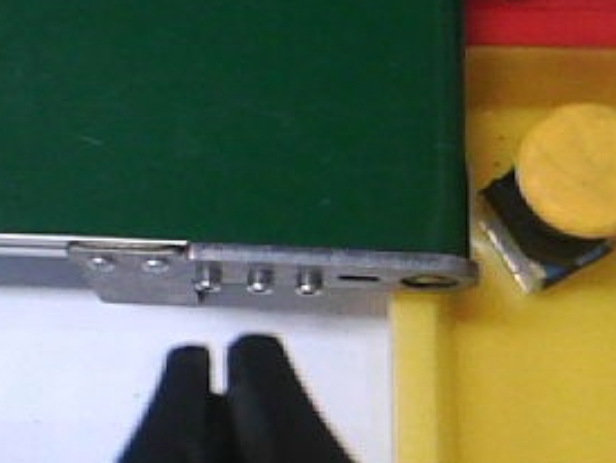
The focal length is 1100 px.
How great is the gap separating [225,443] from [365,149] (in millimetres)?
225

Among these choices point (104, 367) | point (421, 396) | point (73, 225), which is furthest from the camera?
point (104, 367)

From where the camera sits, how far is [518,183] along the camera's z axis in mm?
312

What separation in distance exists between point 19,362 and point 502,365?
15.7cm

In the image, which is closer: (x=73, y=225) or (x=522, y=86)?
(x=73, y=225)

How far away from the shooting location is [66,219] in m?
0.305

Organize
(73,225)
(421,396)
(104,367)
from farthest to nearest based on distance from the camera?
(104,367), (421,396), (73,225)

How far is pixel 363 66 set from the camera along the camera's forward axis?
1.049ft

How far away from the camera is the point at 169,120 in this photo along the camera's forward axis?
31.3 cm

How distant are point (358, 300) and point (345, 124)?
0.259 ft

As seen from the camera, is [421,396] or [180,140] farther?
[421,396]

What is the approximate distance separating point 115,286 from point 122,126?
5.7 cm

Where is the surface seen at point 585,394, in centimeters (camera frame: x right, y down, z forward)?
(8.7, 5.1, 36.6)

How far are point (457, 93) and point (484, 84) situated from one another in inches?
2.44

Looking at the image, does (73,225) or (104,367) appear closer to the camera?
(73,225)

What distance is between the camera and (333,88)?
318 mm

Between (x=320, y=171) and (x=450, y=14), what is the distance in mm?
63

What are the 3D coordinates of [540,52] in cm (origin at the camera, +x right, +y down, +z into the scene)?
(7.6, -5.9, 36.6)

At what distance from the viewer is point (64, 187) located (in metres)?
0.307

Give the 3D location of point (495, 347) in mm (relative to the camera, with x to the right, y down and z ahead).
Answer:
(60, 37, 369)

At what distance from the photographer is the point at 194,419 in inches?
3.78

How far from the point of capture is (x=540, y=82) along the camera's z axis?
37.9 centimetres

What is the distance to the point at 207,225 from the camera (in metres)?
0.306
